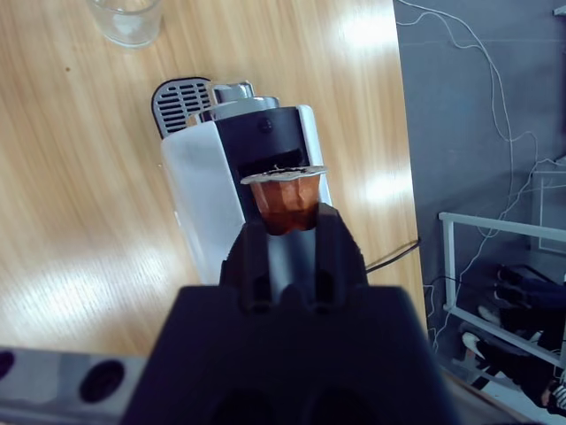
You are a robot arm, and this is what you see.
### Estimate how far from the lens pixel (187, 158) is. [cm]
14.3 cm

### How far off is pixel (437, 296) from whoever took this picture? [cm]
186.6 cm

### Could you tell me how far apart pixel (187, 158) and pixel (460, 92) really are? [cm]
204.9 cm

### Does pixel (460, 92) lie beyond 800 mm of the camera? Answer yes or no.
yes

